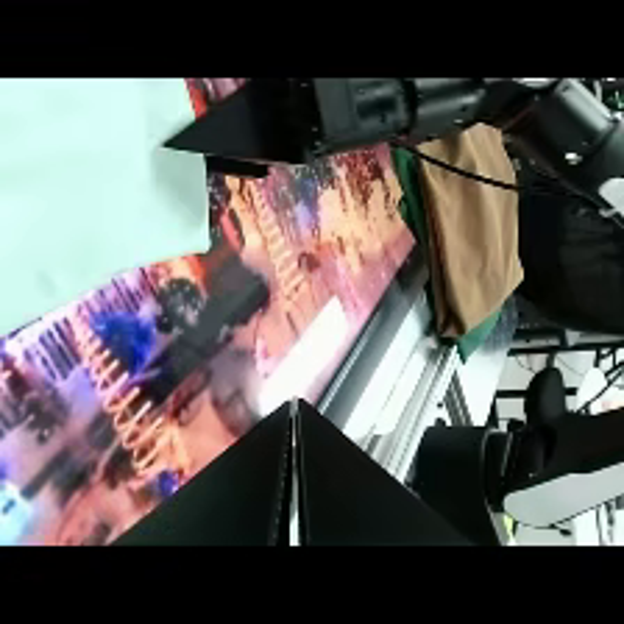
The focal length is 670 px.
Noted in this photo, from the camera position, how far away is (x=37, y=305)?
34.4 centimetres

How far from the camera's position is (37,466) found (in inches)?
13.54

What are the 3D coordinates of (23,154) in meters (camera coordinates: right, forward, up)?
(-0.135, 0.338, 0.085)

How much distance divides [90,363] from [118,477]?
256 mm

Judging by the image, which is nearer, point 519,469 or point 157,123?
point 157,123

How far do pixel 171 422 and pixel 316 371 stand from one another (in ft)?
0.63

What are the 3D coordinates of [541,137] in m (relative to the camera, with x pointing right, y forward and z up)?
(0.172, 0.457, 0.127)

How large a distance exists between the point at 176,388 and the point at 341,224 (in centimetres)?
28.4

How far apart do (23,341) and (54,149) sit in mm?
103

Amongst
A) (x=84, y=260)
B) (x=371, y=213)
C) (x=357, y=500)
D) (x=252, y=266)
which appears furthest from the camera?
(x=371, y=213)

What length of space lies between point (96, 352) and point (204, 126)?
0.14 metres

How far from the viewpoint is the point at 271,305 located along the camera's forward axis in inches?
21.14

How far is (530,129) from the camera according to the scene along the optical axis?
1.505 feet

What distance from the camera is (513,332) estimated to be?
115.8 centimetres

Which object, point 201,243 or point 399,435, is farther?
point 399,435

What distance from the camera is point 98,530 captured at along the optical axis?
12.2 cm

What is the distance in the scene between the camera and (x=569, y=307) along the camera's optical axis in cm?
159.6

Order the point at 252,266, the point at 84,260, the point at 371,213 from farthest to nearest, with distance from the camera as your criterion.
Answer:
the point at 371,213 → the point at 252,266 → the point at 84,260

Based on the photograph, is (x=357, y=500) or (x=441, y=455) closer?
(x=357, y=500)

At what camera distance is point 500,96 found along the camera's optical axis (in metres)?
0.44

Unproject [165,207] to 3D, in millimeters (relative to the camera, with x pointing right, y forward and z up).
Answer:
(-78, 420, 72)

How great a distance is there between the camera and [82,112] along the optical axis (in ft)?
1.21

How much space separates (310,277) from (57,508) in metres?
0.48
